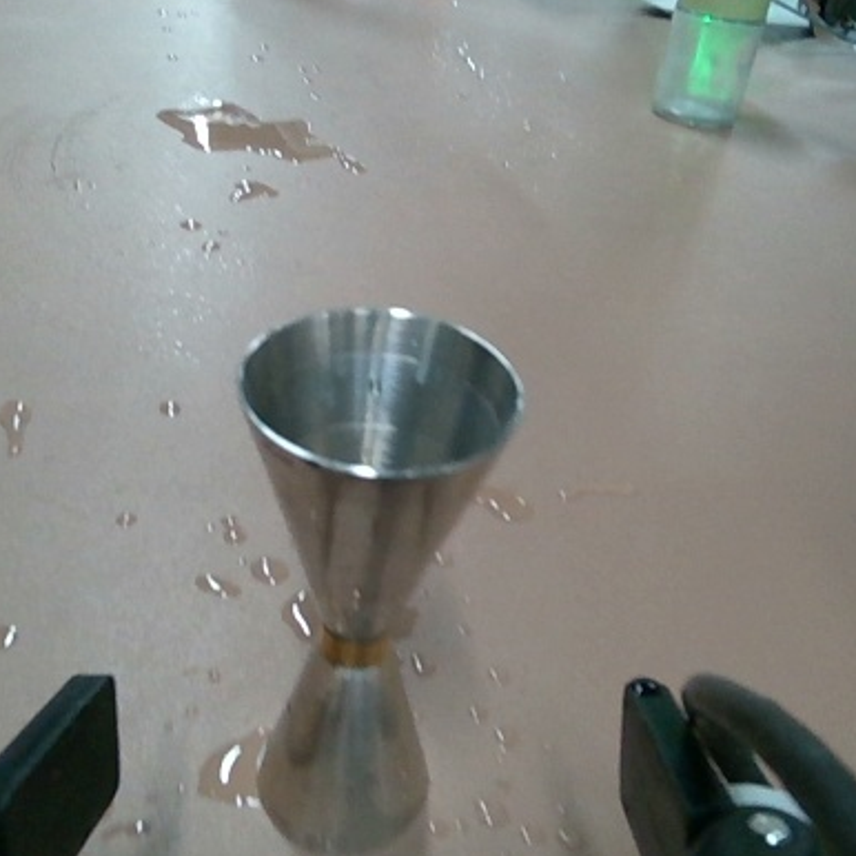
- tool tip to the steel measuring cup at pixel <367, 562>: 0.040 m
